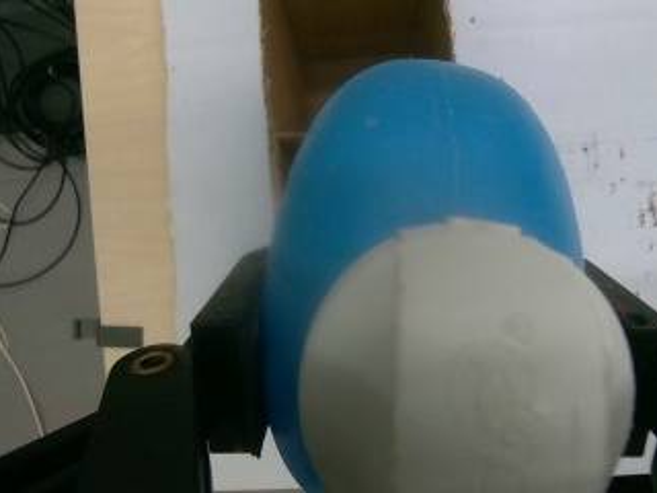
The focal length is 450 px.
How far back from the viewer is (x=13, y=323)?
133.3 centimetres

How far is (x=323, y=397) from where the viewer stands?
60 millimetres

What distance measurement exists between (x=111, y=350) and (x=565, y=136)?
1.494ft

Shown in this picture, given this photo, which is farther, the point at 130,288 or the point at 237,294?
the point at 130,288

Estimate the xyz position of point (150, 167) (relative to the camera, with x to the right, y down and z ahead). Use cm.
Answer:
(-15.5, -7.0, 40.6)

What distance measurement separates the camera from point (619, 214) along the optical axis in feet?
1.215

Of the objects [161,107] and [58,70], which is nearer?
[161,107]

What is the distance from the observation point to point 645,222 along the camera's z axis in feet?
1.210

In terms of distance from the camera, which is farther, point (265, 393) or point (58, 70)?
point (58, 70)

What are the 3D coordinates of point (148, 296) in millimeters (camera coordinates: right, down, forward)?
(-164, 46, 423)

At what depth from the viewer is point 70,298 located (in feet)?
4.283

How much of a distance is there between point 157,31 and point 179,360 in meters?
0.391

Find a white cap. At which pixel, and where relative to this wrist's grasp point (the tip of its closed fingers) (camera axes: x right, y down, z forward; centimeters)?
(465, 356), offset (-0.3, 0.6, -6.0)

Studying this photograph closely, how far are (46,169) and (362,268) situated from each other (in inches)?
56.73

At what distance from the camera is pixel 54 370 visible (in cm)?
134.0

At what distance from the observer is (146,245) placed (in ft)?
1.368

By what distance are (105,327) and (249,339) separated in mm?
408

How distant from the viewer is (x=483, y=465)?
50 millimetres
